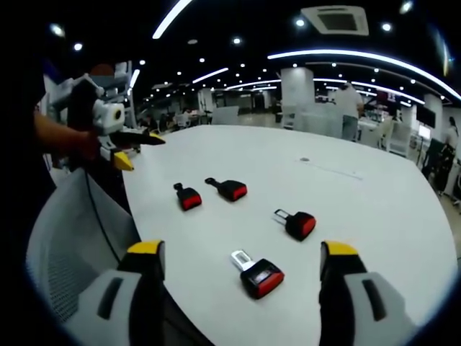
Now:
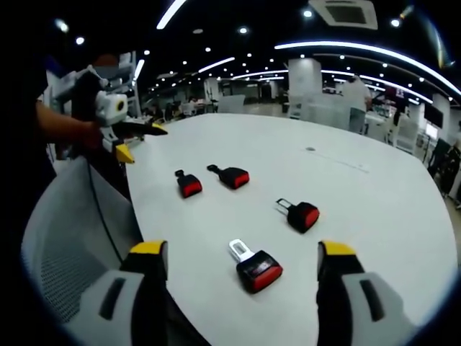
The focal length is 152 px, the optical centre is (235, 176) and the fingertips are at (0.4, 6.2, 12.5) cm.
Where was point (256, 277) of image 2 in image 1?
[260, 283]
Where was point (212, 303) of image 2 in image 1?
[218, 311]
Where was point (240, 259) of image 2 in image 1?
[243, 268]
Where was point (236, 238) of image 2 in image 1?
[238, 249]
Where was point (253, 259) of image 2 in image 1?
[256, 267]
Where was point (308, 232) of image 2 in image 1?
[306, 240]
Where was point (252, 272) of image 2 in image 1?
[255, 279]
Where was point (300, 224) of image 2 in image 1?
[298, 233]
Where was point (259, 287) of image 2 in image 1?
[263, 293]
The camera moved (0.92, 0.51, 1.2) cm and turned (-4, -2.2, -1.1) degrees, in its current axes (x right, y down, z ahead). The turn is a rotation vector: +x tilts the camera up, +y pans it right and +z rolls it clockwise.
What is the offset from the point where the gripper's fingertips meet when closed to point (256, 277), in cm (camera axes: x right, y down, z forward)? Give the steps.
Same point in image 1: (260, 283)
Lens distortion: too large to triangulate
Depth by eye ≈ 15.4 cm
Right of the camera ≈ 2.5 cm
Down from the camera ≈ 12.2 cm
Offset = (right, down, depth) - fingertips = (2.5, 12.2, 15.4) - (0.4, 6.2, 12.5) = (2.1, 6.0, 2.9) cm
Between the fingers? no
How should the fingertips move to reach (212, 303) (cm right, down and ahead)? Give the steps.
Same point in image 1: (218, 311)
Lens distortion: too large to triangulate
Depth by eye ≈ 14.5 cm
Right of the camera ≈ -3.1 cm
Down from the camera ≈ 16.7 cm
Offset = (right, down, depth) - fingertips = (-3.1, 16.7, 14.5) - (0.4, 6.2, 12.5) = (-3.5, 10.5, 2.0) cm
Between the fingers? no
